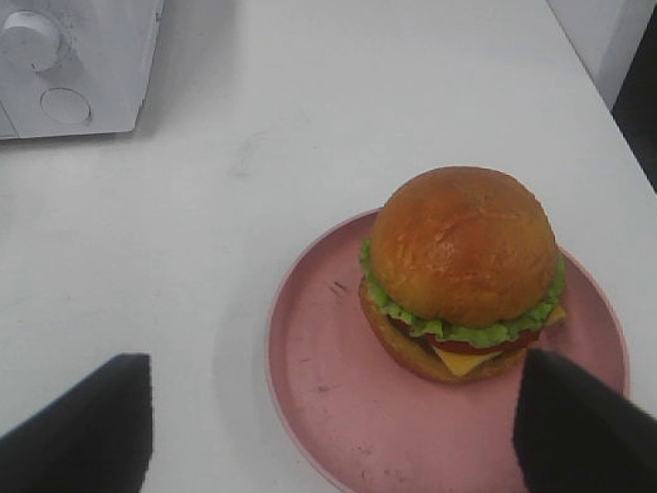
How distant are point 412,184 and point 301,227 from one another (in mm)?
138

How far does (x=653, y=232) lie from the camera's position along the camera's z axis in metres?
0.446

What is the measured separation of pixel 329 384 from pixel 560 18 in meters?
0.465

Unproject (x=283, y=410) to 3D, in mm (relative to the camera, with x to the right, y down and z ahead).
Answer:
(-24, 89, 342)

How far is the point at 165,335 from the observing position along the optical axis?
406mm

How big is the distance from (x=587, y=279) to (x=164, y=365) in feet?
0.858

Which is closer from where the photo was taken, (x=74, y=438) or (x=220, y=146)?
(x=74, y=438)

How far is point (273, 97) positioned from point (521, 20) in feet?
0.875

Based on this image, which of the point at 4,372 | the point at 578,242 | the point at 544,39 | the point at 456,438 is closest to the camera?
the point at 456,438

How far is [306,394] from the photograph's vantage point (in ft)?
1.190

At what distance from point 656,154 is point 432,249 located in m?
1.471

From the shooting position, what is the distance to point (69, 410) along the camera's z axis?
0.306 ft

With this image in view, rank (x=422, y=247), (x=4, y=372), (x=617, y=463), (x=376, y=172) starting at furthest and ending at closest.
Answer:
1. (x=376, y=172)
2. (x=4, y=372)
3. (x=422, y=247)
4. (x=617, y=463)

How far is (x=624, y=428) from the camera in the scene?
3.48 inches

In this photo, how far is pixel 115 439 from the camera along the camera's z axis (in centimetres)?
10.1

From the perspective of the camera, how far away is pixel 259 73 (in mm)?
582

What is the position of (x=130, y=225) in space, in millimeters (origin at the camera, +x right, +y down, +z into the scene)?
(-147, -15, 468)

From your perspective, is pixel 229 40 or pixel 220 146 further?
pixel 229 40

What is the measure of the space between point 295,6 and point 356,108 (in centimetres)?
17.8

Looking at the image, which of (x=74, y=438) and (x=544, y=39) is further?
(x=544, y=39)

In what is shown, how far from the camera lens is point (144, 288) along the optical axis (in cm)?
43.0

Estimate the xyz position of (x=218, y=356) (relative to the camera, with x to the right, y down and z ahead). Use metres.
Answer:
(-0.069, 0.069, 0.395)

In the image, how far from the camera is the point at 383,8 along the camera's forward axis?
0.647 m
